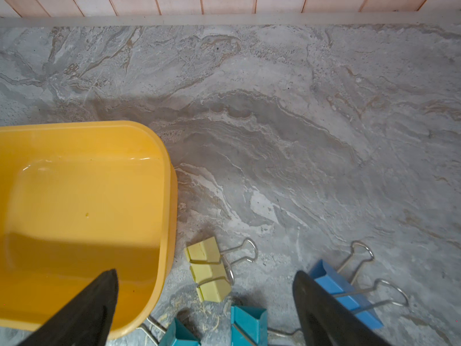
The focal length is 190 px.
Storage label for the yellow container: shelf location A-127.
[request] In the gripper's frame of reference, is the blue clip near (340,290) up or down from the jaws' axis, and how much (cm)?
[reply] down by 6.9 cm
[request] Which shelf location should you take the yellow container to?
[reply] The yellow container should go to shelf location A-127.
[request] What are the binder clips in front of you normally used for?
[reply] They are used to hold sheets of paper together.
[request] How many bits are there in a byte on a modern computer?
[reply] Eight bits
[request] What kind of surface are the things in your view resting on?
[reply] A grey marble-patterned surface
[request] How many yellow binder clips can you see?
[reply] Just one
